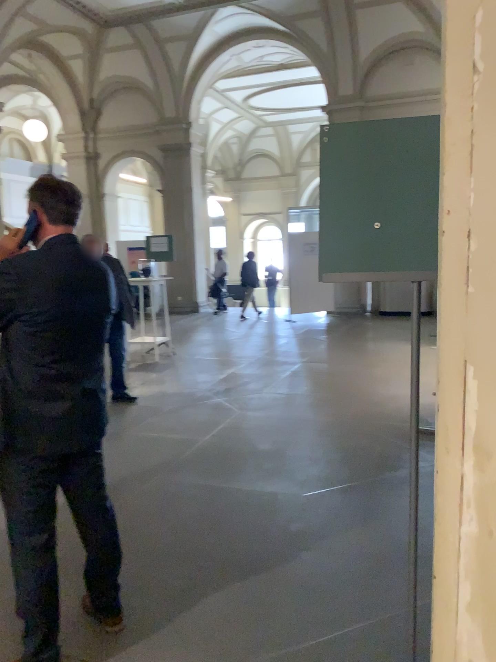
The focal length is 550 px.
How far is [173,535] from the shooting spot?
294 centimetres

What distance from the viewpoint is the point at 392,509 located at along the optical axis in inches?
125

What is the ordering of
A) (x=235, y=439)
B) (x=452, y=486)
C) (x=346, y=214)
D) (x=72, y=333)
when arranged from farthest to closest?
1. (x=235, y=439)
2. (x=72, y=333)
3. (x=346, y=214)
4. (x=452, y=486)

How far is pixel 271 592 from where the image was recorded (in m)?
2.44

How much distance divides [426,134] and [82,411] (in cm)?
142

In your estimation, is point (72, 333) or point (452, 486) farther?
point (72, 333)

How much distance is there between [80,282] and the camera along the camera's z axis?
1889 millimetres

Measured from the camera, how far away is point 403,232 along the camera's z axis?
1.38m

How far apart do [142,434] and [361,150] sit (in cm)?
364

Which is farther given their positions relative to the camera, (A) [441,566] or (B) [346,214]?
(B) [346,214]

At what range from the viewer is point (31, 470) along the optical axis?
187cm

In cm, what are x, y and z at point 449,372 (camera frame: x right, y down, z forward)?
(25, 5, 68)

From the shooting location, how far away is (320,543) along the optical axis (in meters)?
2.84

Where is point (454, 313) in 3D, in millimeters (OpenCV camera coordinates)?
(249, -20, 667)

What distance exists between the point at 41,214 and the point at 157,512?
1959 mm

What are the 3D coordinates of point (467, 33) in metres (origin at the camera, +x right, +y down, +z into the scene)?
(0.25, -0.34, 0.63)

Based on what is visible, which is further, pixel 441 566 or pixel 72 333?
pixel 72 333

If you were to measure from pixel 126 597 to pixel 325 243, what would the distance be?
74.2 inches

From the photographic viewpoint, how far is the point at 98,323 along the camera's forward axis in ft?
6.36

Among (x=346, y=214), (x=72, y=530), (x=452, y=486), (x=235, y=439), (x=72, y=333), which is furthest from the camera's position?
(x=235, y=439)

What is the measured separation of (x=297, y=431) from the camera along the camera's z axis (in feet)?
15.0

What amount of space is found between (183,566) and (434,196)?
83.0 inches

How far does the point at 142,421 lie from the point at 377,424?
205 centimetres
